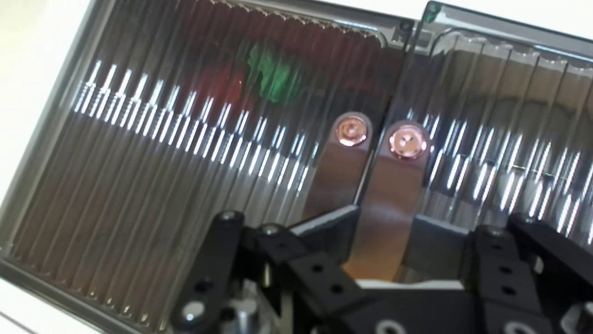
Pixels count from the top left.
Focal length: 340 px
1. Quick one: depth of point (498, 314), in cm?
7.7 centimetres
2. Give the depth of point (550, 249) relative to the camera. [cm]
10.9 centimetres
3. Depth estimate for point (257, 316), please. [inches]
3.4 inches
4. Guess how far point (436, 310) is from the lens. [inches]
3.5 inches
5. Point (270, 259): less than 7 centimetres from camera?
no
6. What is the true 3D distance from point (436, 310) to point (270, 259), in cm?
4.8 centimetres
